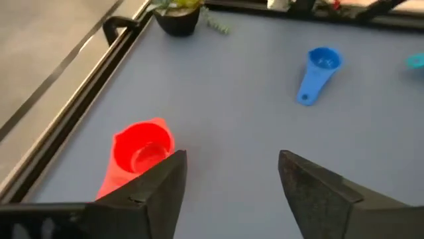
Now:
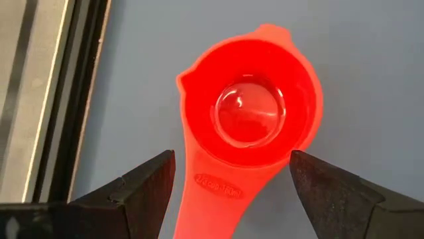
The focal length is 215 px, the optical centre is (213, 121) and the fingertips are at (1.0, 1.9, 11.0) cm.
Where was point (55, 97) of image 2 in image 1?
[46, 137]
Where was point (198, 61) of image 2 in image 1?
[124, 127]
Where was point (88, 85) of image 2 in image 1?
[65, 137]
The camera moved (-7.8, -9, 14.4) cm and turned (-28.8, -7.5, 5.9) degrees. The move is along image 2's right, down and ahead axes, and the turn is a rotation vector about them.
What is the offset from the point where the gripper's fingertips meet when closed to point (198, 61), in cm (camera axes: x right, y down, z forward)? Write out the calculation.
Match in image 1: (124, 127)
Lens distortion: small
Without the rotation = (124, 127) rotated by (28.8, 7.5, -5.9) degrees = (143, 22)
Shift in x = 143 - 198 = -55 px
Pixels from centre = 143 - 213 = -70 px
Depth = (focal length · move right - pixels from centre · move ahead) / shift = (215 · (-7.8) - (-70) · 14.4) / (-55) = (-1677 - (-1008)) / (-55) = -669 / (-55) = 12.2 cm
Right of the camera = (x - centre x) · depth / focal length = (198 - 213) · 12.2 / 215 = -0.9 cm
Down from the camera = (y - centre y) · depth / focal length = (61 - 121) · 12.2 / 215 = -3.4 cm
From the fingertips = (right, down, depth) - fingertips = (-0.9, -3.4, 12.2) - (1.0, 1.9, 11.0) = (-1.9, -5.3, 1.2) cm
Between the fingers? no
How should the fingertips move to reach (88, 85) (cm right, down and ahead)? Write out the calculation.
Match in image 1: (65, 137)
Lens distortion: small
Without the rotation = (65, 137) rotated by (28.8, 7.5, -5.9) degrees = (91, 41)
Shift in y = 41 - 85 = -44 px
Pixels from centre = 41 - 121 = -80 px
Depth = (focal length · move down - pixels from centre · move ahead) / shift = (215 · (-9) - (-80) · 14.4) / (-44) = (-1935 - (-1152)) / (-44) = -783 / (-44) = 17.8 cm
Right of the camera = (x - centre x) · depth / focal length = (88 - 213) · 17.8 / 215 = -10.3 cm
Down from the camera = (y - centre y) · depth / focal length = (85 - 121) · 17.8 / 215 = -3.0 cm
From the fingertips = (right, down, depth) - fingertips = (-10.3, -3.0, 17.8) - (1.0, 1.9, 11.0) = (-11.3, -4.9, 6.8) cm
Between the fingers? no
